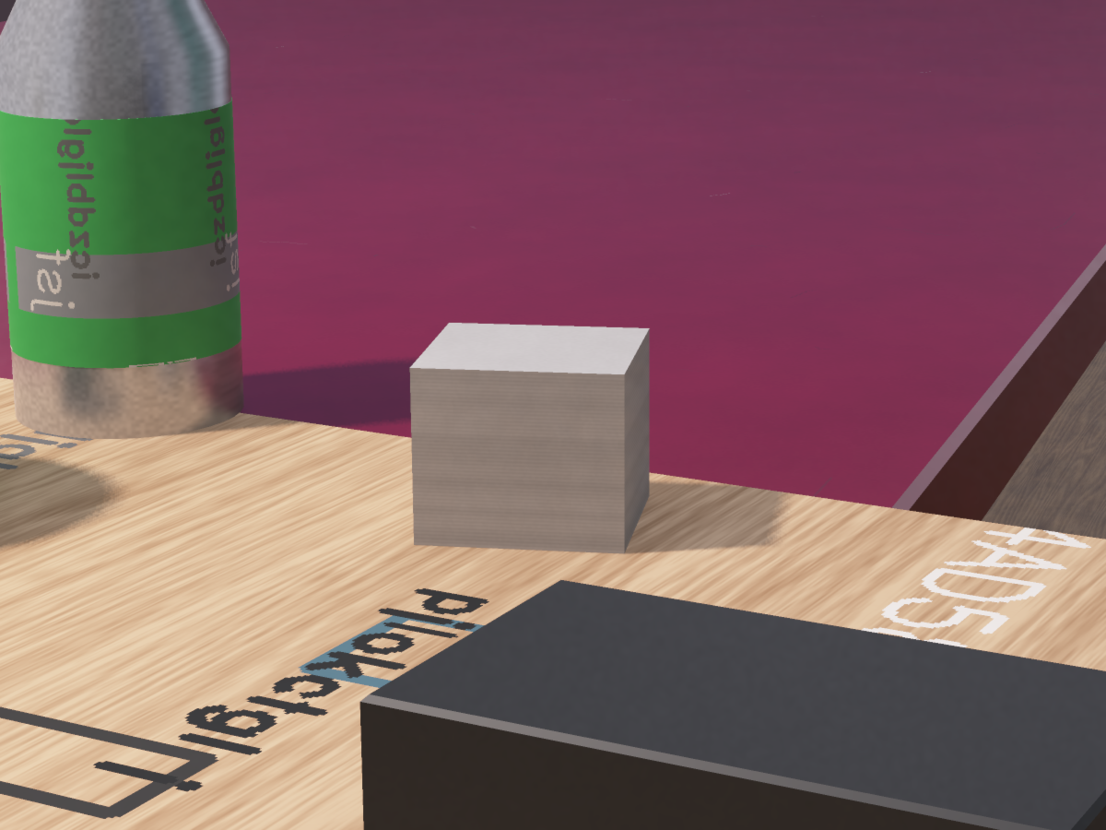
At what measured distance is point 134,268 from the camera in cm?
53.4

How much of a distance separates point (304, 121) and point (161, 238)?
1.434 ft

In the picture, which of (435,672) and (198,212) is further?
(198,212)

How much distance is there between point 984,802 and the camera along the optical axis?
0.939ft

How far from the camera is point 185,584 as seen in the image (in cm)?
45.2

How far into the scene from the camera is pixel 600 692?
31.9 centimetres

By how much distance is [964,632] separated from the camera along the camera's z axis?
0.426 m

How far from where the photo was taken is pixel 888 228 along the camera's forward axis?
76.1 cm

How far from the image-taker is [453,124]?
0.956 m

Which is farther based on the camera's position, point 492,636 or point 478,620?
point 478,620

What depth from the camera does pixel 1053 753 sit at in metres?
0.299

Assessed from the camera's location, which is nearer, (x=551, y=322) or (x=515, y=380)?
(x=515, y=380)

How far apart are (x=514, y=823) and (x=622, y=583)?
0.141 metres

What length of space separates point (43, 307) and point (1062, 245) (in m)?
0.315

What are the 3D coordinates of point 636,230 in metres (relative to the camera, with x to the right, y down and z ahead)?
(0.024, -0.053, 0.761)

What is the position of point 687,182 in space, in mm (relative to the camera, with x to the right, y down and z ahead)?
(43, -74, 836)

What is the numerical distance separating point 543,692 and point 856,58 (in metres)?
0.834
